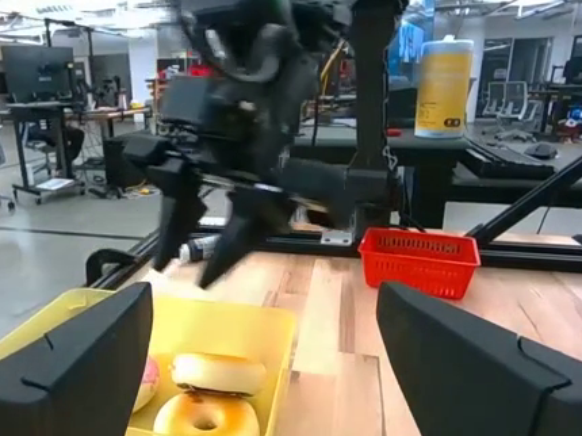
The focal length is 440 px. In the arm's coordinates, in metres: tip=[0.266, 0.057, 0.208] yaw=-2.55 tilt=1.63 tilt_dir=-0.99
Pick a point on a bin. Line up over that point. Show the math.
Bin: pixel (184, 328)
Going straight down, the gripper lands: below the picture
Error right in the picture ≈ -0.065 m
Error up in the picture ≈ 0.319 m
Picture right, in the arm's axes = (cos(yaw), sin(yaw)) = (cos(-2.55), sin(-2.55)) = (-0.830, -0.558)
Picture up, in the arm's axes = (-sin(yaw), cos(yaw)) = (0.558, -0.830)
Move = error right × picture right + error up × picture up = -0.065 × (-0.830, -0.558) + 0.319 × (0.558, -0.830) = (0.232, -0.229) m
Goal = tip + move = (0.266, 0.057) + (0.232, -0.229) = (0.498, -0.172) m
Distance to move = √(0.232² + (-0.229)²) = 0.326 m
Already lined up (within 0.02 m)? 0.326 ≥ 0.02, so no
